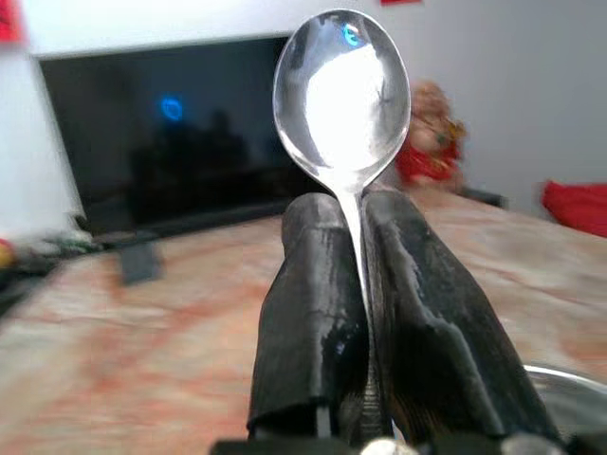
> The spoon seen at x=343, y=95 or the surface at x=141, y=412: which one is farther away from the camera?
surface at x=141, y=412
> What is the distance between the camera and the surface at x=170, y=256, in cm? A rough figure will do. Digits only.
83
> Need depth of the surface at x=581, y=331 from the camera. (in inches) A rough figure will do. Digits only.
16
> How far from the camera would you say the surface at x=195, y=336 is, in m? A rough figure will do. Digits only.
0.48
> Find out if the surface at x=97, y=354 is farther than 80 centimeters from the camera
no
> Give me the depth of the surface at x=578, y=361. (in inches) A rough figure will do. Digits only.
14
